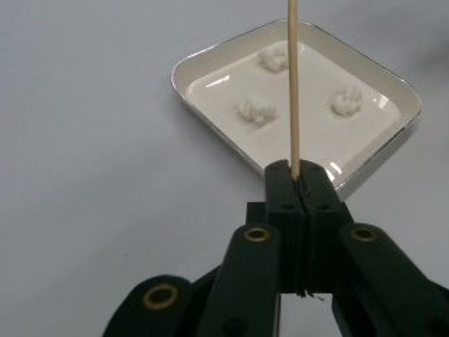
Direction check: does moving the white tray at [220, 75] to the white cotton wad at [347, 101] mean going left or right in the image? Right
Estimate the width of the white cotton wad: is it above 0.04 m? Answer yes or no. No
